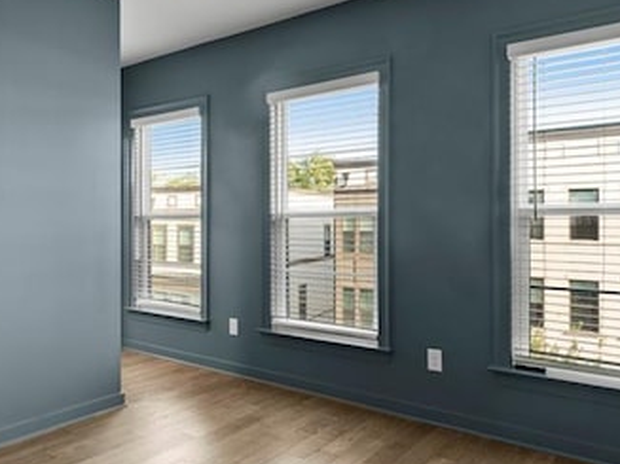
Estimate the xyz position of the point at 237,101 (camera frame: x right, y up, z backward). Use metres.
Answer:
(-0.57, 1.02, -4.35)

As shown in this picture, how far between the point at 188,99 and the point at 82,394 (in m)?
2.50

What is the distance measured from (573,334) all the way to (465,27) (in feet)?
5.91

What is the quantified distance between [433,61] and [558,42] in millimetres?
694

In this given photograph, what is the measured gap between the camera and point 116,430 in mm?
3196

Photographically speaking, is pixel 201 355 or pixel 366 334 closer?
pixel 366 334

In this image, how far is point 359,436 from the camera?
320 centimetres

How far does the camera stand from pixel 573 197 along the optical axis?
9.86 ft

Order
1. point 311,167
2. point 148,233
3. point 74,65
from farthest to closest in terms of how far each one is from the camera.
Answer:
point 148,233, point 311,167, point 74,65

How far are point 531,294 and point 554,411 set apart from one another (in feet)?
2.01

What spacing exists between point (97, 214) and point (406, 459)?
2327 millimetres

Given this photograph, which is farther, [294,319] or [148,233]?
[148,233]

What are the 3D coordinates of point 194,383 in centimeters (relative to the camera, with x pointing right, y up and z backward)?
(-87, -113, -414)

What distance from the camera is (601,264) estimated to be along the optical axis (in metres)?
2.94

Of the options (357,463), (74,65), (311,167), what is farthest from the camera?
(311,167)

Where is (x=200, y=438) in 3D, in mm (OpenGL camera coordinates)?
(-617, -1145, -3098)

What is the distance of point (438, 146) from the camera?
3403mm

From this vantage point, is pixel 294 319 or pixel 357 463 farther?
pixel 294 319

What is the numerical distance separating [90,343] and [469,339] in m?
2.30

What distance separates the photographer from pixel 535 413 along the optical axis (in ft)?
10.1

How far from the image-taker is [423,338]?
3480 mm

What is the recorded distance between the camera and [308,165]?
13.3 feet

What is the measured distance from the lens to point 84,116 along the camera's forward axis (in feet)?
11.3
